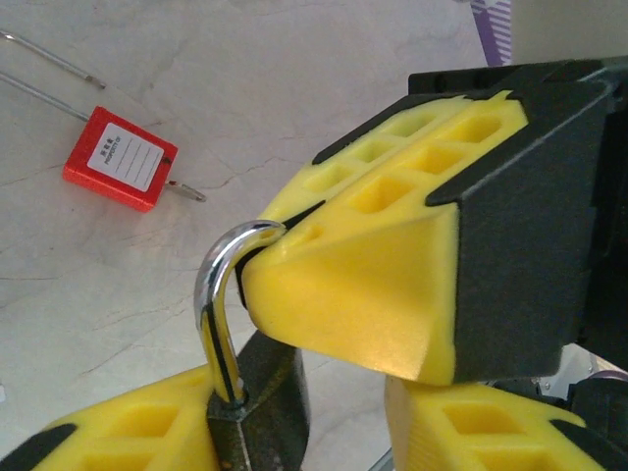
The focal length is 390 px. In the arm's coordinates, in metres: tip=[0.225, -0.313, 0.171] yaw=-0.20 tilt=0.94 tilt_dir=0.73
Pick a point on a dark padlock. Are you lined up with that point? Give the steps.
Dark padlock: at (263, 397)
Going straight down, the gripper lands at: (132, 357)
Gap right in the image ≈ -0.022 m, after correcting for the viewing angle (in raw pixels, the point is right of the landing spot)
Gap up in the image ≈ 0.001 m
Image right, in the arm's axes = (cos(yaw), sin(yaw)) = (cos(-0.20), sin(-0.20)) = (0.980, -0.199)
Image up, in the arm's axes = (-sin(yaw), cos(yaw)) = (0.199, 0.980)
Move = gap right * image right + gap up * image up = -0.022 * (0.980, -0.199) + 0.001 * (0.199, 0.980) = (-0.021, 0.005) m
New position = tip + move = (0.225, -0.313) + (-0.021, 0.005) = (0.204, -0.308) m
Length of the move = sqrt((-0.021)^2 + 0.005^2) = 0.022 m
Lined up (within 0.02 m)? 0.022 >= 0.02, so no
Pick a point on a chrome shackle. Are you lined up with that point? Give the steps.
Chrome shackle: at (217, 305)
Going straight down, the gripper lands at: (132, 357)
Gap right in the image ≈ -0.034 m, after correcting for the viewing angle (in raw pixels, the point is right of the landing spot)
Gap up in the image ≈ 0.017 m
Image right, in the arm's axes = (cos(yaw), sin(yaw)) = (cos(-0.20), sin(-0.20)) = (0.980, -0.199)
Image up, in the arm's axes = (-sin(yaw), cos(yaw)) = (0.199, 0.980)
Move = gap right * image right + gap up * image up = -0.034 * (0.980, -0.199) + 0.017 * (0.199, 0.980) = (-0.030, 0.023) m
New position = tip + move = (0.225, -0.313) + (-0.030, 0.023) = (0.195, -0.290) m
Length of the move = sqrt((-0.030)^2 + 0.023^2) = 0.038 m
Lined up (within 0.02 m)? 0.038 >= 0.02, so no
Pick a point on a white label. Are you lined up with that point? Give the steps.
White label: at (121, 160)
Going straight down, the gripper lands at: (132, 357)
Gap right in the image ≈ -0.023 m
Gap up in the image ≈ 0.098 m
Image right, in the arm's axes = (cos(yaw), sin(yaw)) = (cos(-0.20), sin(-0.20)) = (0.980, -0.199)
Image up, in the arm's axes = (-sin(yaw), cos(yaw)) = (0.199, 0.980)
Move = gap right * image right + gap up * image up = -0.023 * (0.980, -0.199) + 0.098 * (0.199, 0.980) = (-0.003, 0.101) m
New position = tip + move = (0.225, -0.313) + (-0.003, 0.101) = (0.222, -0.212) m
Length of the move = sqrt((-0.003)^2 + 0.101^2) = 0.101 m
Lined up (within 0.02 m)? 0.101 >= 0.02, so no
